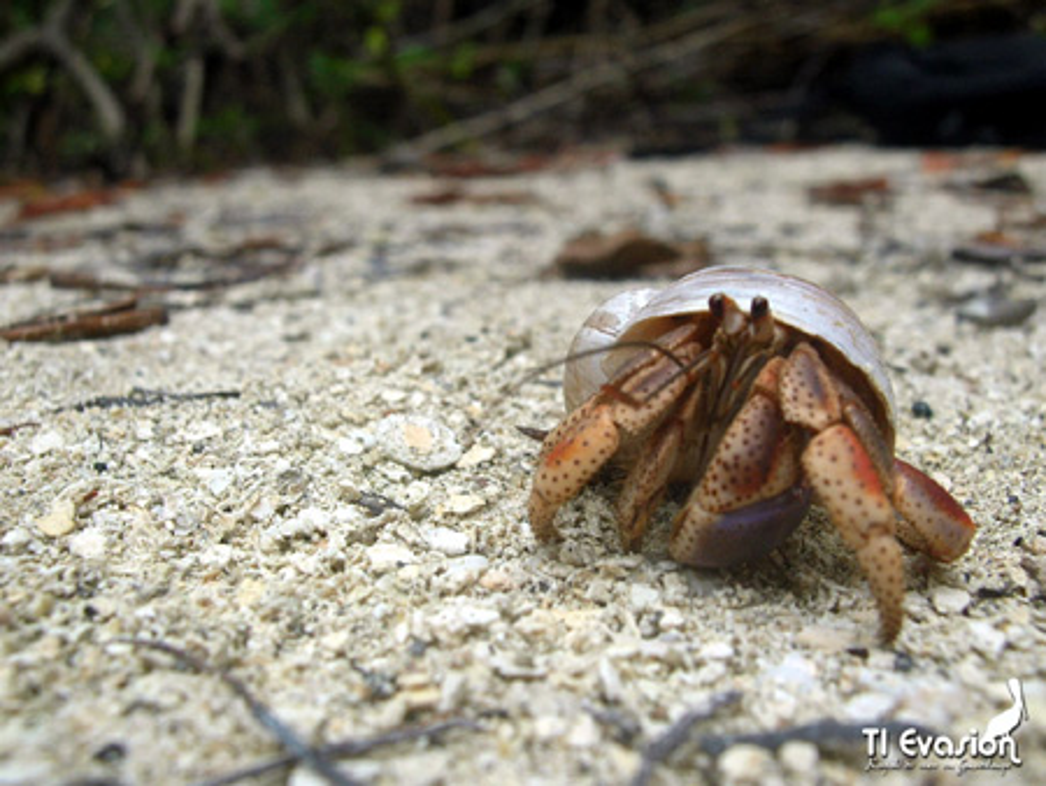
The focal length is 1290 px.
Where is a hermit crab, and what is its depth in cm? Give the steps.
Position in the image: (742, 426)
Opposite edges: (570, 356), (975, 529)
Size in pixels = sqrt((975 - 570)^2 + (529 - 356)^2) = 440 px
True size: about 5.2 cm
Distance = focal length * true size / size in pixels = 1290 * 5.2 / 440 = 15.2 cm
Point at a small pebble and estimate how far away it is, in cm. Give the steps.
Position in the image: (417, 442)
Opposite edges: (377, 429), (459, 456)
Size in pixels = sqrt((459 - 377)^2 + (456 - 429)^2) = 86 px
True size: about 1.2 cm
Distance = focal length * true size / size in pixels = 1290 * 1.2 / 86 = 18.0 cm
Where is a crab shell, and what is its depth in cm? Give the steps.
Position in the image: (742, 289)
Opposite edges: (584, 324), (875, 343)
Size in pixels = sqrt((875 - 584)^2 + (343 - 324)^2) = 292 px
True size: about 3.5 cm
Distance = focal length * true size / size in pixels = 1290 * 3.5 / 292 = 15.5 cm
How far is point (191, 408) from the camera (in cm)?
18.5
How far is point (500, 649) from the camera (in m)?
0.141
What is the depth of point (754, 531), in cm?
14.8
